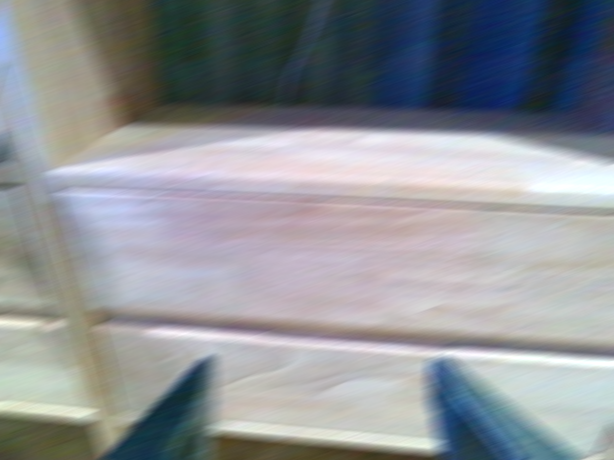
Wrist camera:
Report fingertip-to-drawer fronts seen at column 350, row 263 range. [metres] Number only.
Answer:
0.300
